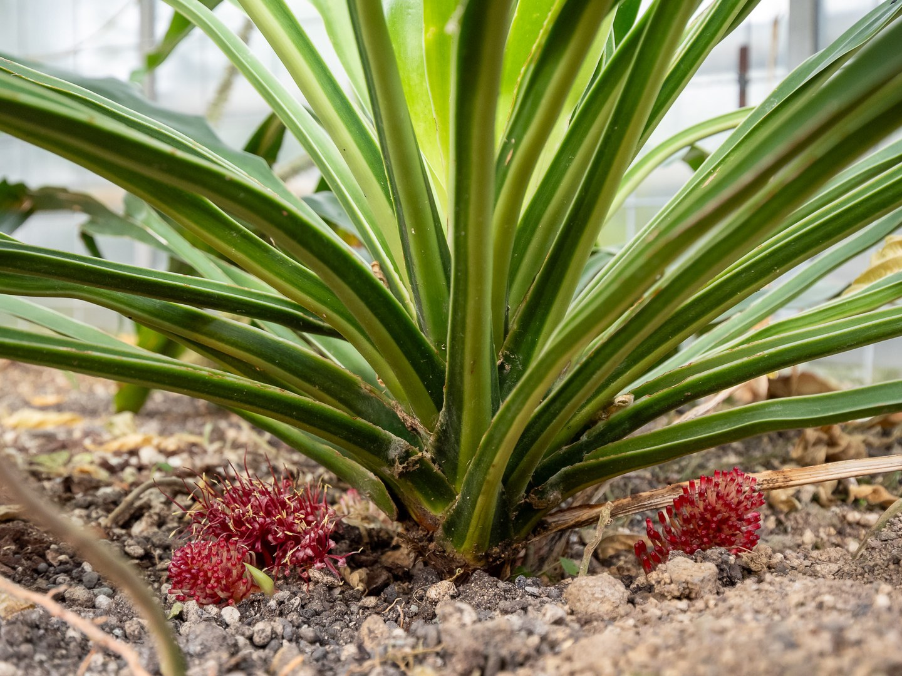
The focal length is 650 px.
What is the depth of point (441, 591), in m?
0.472
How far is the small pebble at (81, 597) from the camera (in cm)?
50.8
